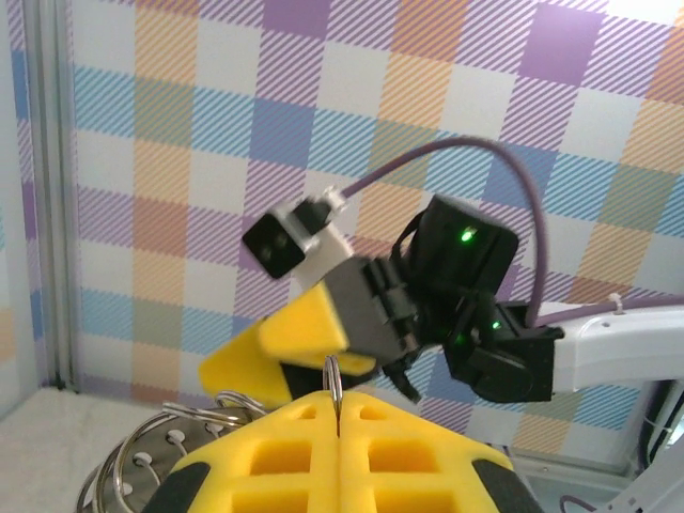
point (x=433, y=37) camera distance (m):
0.552
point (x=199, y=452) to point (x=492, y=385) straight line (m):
0.282
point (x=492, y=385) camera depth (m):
0.306
